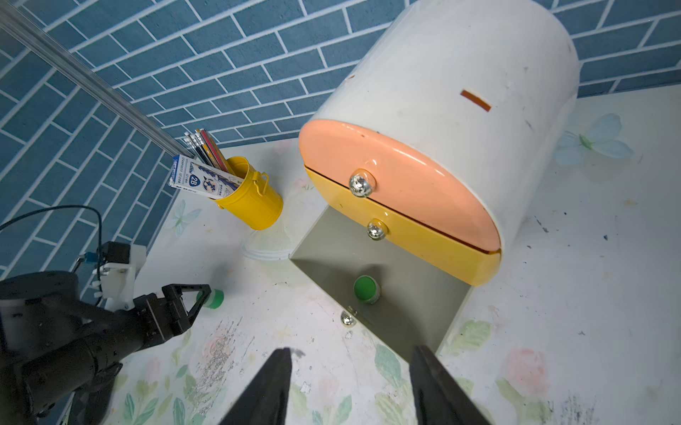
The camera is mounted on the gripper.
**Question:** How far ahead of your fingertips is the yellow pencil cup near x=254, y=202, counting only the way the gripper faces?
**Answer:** 35.1 cm

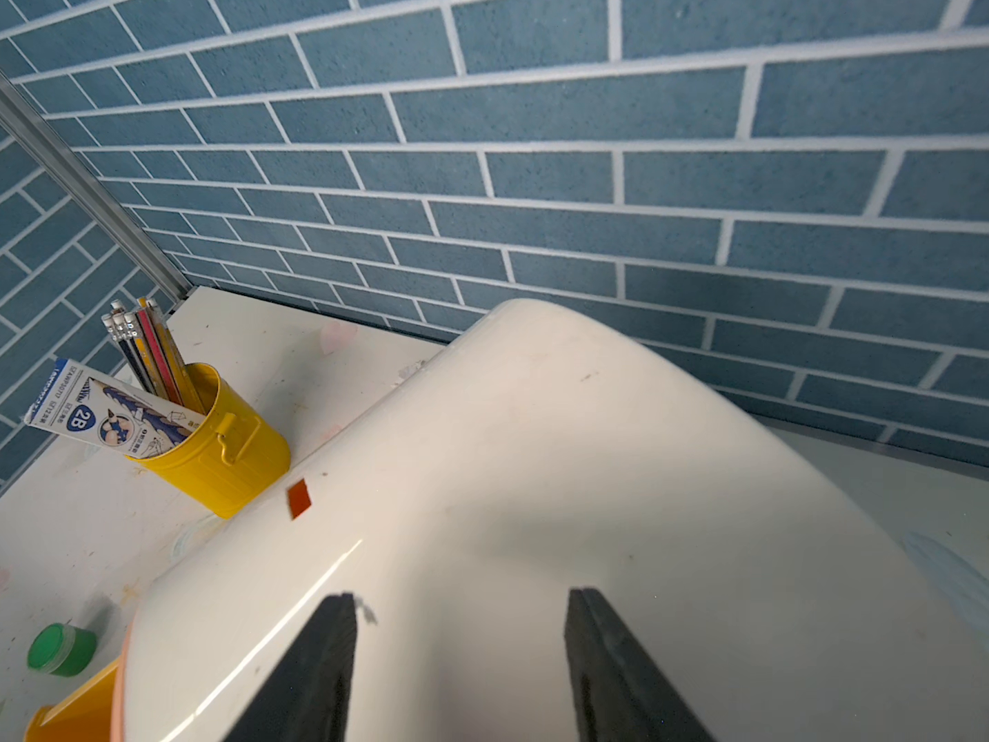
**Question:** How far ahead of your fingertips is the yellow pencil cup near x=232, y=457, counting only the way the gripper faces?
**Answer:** 25.4 cm

